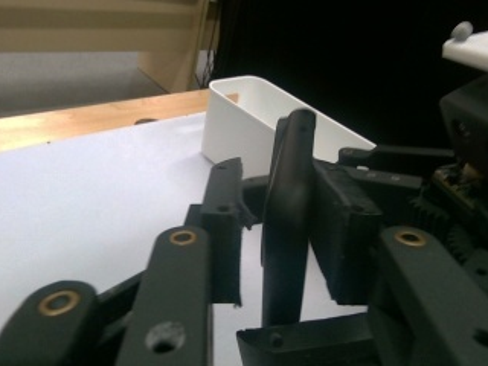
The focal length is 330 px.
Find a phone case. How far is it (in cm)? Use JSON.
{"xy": [287, 221], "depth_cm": 10.2}
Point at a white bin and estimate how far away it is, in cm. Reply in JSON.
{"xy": [253, 122], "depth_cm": 34.6}
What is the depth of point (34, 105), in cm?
160.0
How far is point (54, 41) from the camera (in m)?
1.340
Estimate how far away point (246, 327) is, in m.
0.264
